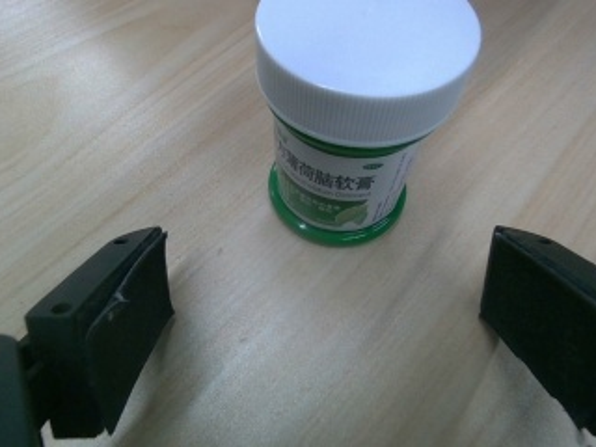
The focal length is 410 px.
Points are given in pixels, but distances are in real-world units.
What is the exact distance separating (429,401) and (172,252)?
74 millimetres

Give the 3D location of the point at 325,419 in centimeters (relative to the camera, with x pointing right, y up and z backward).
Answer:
(0.6, -4.4, -9.0)

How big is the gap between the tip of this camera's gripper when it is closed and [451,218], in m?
0.038

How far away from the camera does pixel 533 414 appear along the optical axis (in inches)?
3.64

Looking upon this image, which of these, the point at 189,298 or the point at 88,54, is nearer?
the point at 189,298

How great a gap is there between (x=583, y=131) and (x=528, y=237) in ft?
0.249

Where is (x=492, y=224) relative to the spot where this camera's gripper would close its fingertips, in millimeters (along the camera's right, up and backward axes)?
(49, 7, -2)

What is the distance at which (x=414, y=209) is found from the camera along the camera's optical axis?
118 mm

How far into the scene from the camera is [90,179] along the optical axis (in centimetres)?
11.9

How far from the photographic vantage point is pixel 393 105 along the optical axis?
0.065 m

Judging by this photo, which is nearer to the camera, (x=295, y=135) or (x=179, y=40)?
(x=295, y=135)

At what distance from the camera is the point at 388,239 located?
0.370ft

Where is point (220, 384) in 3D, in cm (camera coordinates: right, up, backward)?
(-1.8, -3.7, -9.3)

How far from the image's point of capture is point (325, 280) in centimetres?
10.6

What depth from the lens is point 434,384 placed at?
0.095 m

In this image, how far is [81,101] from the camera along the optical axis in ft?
0.437

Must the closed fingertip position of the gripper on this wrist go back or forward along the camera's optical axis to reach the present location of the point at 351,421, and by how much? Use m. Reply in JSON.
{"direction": "back", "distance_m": 0.023}

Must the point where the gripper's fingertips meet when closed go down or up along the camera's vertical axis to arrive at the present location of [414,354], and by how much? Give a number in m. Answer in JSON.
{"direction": "down", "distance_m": 0.024}

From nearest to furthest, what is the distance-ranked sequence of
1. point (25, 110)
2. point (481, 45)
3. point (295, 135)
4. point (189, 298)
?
point (295, 135), point (189, 298), point (25, 110), point (481, 45)

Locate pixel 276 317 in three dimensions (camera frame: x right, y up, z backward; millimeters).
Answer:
(-5, -24, -101)

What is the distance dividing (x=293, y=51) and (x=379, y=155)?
24mm

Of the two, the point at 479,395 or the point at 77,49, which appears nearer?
the point at 479,395

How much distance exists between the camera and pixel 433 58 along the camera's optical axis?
0.067 meters

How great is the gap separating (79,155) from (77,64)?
0.140 ft

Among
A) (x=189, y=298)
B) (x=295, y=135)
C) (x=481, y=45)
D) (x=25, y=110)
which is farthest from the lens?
(x=481, y=45)

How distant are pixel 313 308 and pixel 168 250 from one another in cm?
4.2

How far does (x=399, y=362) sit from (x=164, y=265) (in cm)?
5.9
